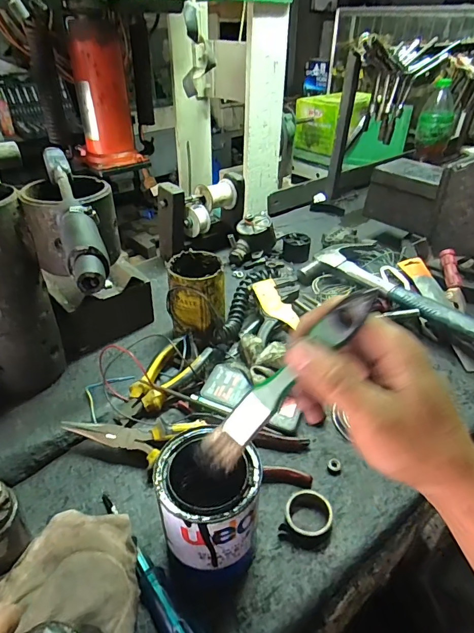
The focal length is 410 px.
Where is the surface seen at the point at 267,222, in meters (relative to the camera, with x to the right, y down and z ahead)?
(0.058, -0.179, 0.771)

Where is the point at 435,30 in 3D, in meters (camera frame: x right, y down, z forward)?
(0.762, -1.097, 1.559)

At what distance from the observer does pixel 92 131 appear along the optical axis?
0.857m

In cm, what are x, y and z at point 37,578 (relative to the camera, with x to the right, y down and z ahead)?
(-16.7, 22.0, 34.1)

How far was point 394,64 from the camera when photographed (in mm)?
861

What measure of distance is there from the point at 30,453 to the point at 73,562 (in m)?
0.152

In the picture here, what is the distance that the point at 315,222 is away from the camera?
970mm

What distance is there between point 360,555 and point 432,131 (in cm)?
99.4

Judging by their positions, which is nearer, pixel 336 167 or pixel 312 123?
pixel 336 167

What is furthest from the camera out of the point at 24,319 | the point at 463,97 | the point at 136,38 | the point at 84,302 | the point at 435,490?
the point at 463,97

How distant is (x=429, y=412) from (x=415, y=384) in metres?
0.016

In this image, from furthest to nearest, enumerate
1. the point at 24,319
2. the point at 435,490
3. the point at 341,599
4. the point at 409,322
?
the point at 409,322
the point at 24,319
the point at 341,599
the point at 435,490

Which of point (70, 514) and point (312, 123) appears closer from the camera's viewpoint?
point (70, 514)

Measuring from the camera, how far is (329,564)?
14.06 inches

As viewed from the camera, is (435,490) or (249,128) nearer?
(435,490)

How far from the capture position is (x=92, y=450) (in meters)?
0.442

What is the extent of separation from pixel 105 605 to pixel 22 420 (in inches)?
9.29

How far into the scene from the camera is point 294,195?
3.314 ft

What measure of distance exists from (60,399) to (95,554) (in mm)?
211

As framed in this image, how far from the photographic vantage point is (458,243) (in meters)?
0.704

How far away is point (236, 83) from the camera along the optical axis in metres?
1.107

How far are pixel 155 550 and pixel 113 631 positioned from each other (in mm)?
70

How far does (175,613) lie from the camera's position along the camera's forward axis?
312mm
